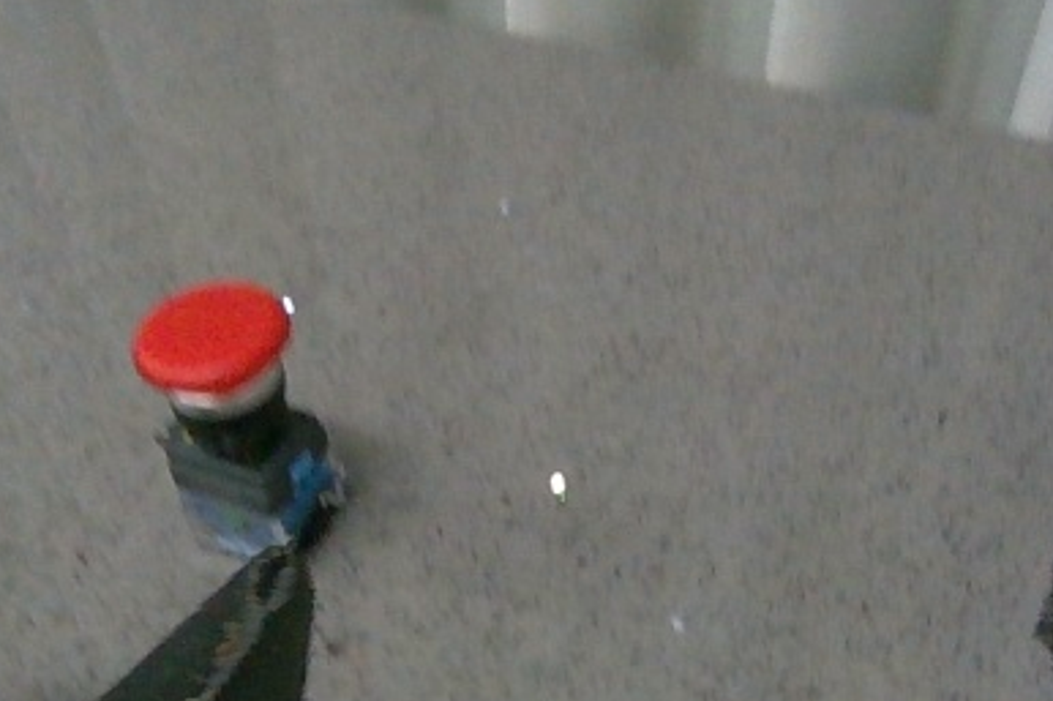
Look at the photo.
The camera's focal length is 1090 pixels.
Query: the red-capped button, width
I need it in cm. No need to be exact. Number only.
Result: 4
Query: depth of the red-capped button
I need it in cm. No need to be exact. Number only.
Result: 26
